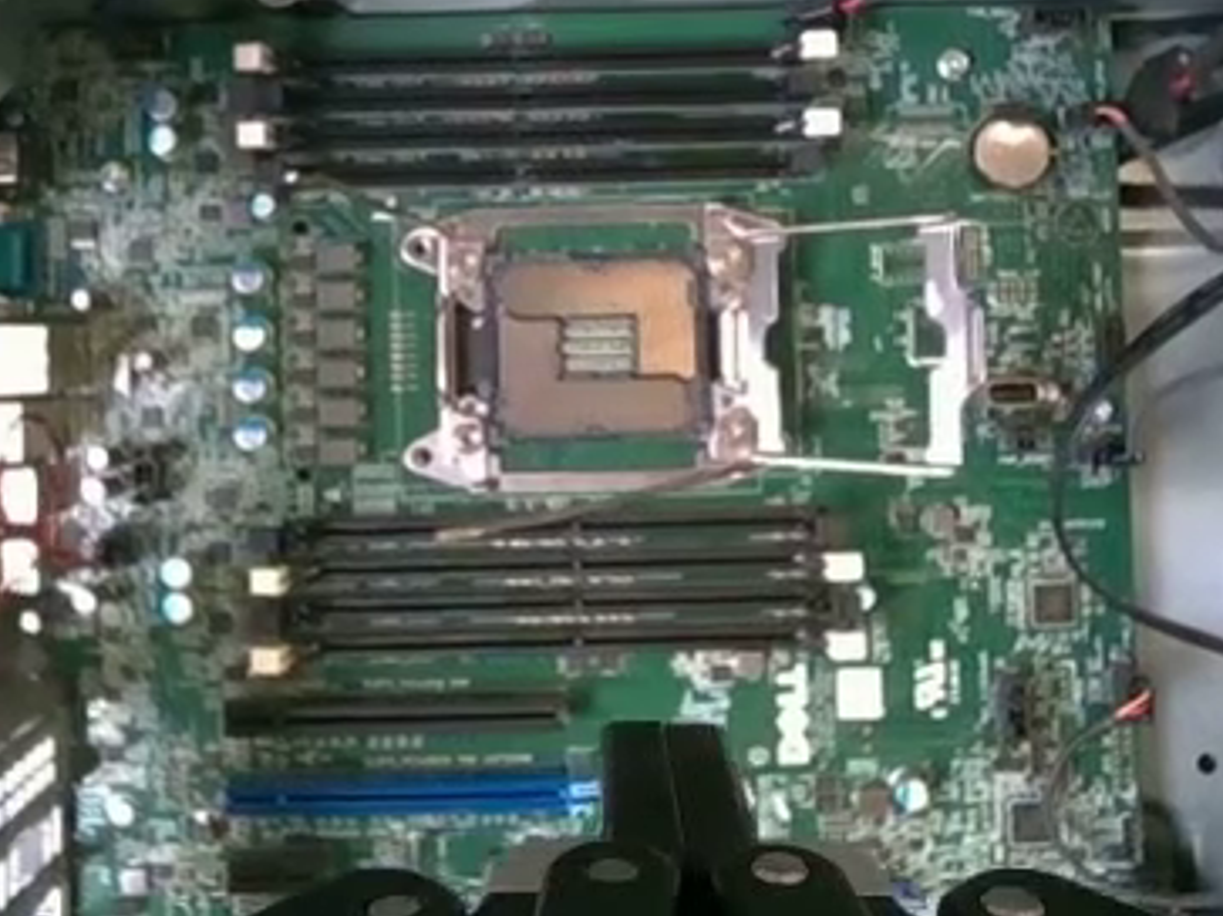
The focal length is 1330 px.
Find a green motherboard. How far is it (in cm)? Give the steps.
Pixel: (544, 375)
Endpoints: (62, 508), (1048, 421)
Size in the image = √((1048 - 62)² + (508 - 421)²) = 990 px
Real size ≈ 26.6 cm
Depth = focal length · real size / size in the image = 1330 · 26.6 / 990 = 35.7 cm
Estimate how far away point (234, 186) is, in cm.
36.1
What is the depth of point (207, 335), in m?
0.359
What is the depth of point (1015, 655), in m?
0.355
